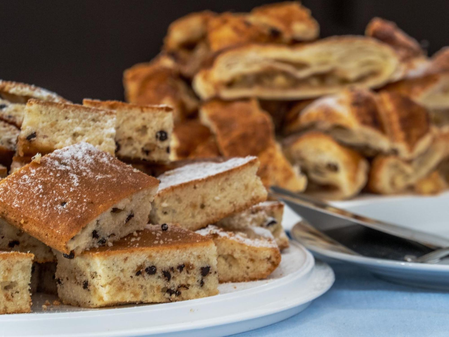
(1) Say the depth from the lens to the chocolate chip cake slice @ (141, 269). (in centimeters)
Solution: 27.3 centimetres
